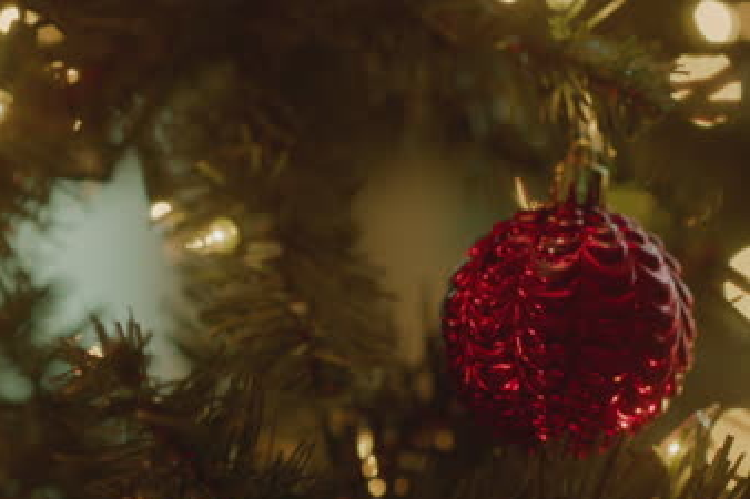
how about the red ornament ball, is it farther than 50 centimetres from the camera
nope
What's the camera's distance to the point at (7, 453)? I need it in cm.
approximately 35.2 centimetres
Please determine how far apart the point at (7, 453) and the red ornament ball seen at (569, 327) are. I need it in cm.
approximately 17.4 centimetres
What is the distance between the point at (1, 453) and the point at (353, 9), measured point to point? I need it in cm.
approximately 17.1 centimetres
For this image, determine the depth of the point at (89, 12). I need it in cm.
approximately 32.6 centimetres
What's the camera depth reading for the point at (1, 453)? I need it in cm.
approximately 35.3 centimetres
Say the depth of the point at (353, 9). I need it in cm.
approximately 34.3 centimetres
